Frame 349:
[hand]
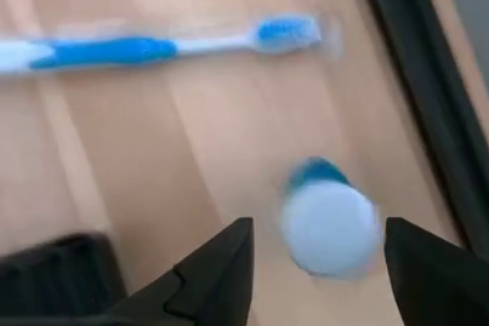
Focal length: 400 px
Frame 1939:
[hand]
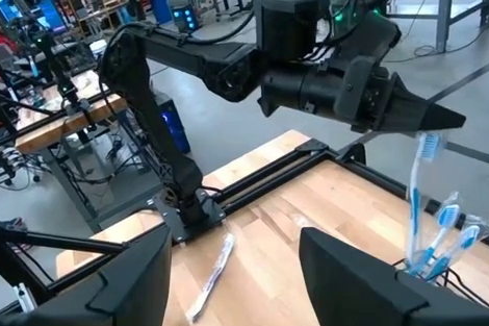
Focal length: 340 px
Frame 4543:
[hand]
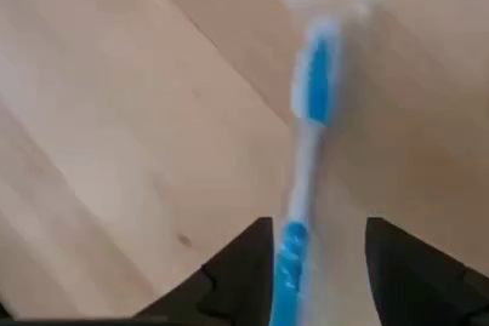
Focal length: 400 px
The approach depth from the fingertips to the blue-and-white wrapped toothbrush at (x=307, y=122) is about 3.0cm.
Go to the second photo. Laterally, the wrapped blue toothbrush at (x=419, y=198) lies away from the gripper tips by 21.2cm right.
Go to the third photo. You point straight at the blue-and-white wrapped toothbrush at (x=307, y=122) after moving 0.4cm left and 2.4cm up.
